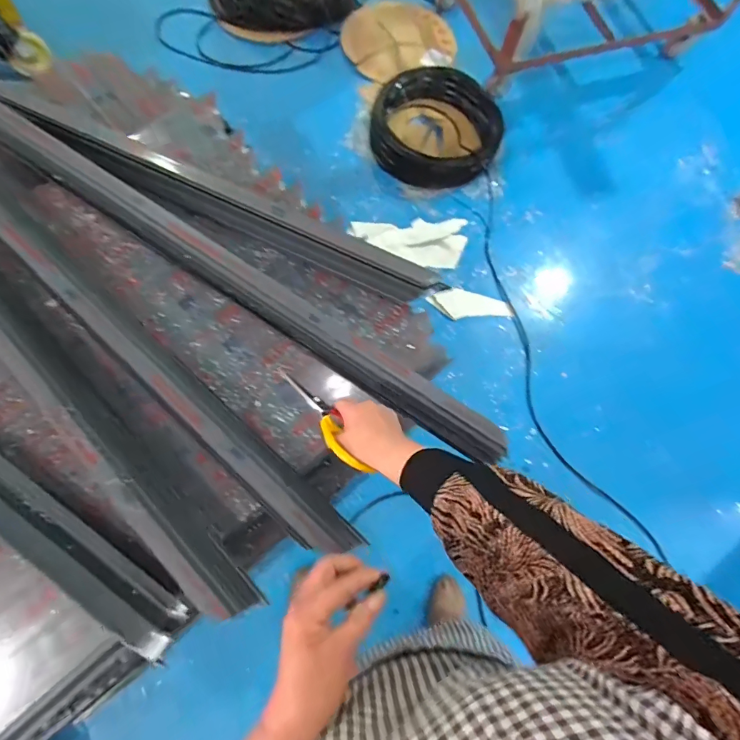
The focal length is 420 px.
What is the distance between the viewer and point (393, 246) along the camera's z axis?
4.599 ft

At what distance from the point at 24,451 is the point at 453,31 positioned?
6.697ft

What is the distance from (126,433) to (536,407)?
3.829ft

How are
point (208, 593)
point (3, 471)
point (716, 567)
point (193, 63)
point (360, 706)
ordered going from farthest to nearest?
1. point (193, 63)
2. point (716, 567)
3. point (3, 471)
4. point (208, 593)
5. point (360, 706)

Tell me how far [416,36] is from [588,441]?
1777 millimetres

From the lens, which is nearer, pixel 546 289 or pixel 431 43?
pixel 546 289

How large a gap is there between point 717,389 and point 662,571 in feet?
5.02

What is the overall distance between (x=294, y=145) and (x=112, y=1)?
1.11 metres

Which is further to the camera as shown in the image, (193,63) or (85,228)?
(193,63)

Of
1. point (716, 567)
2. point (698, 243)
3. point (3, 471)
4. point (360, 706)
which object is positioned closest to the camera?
point (360, 706)

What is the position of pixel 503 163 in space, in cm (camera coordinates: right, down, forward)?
(49.1, -76.0, 153.5)

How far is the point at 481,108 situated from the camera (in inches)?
60.19

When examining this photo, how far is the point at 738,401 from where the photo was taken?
1.42 metres

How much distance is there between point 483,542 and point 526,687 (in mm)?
146

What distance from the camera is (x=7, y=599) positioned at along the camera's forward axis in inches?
22.42

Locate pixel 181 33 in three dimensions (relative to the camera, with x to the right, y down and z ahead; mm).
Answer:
(-713, -1275, 1576)

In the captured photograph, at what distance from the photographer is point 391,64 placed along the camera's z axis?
1690mm

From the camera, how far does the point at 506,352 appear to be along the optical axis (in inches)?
52.64

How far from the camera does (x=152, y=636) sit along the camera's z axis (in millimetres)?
539

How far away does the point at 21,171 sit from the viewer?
2.960 feet

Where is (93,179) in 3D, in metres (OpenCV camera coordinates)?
(-0.453, -0.312, 0.683)

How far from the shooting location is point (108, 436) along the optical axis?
2.008 ft

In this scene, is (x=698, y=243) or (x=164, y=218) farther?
(x=698, y=243)
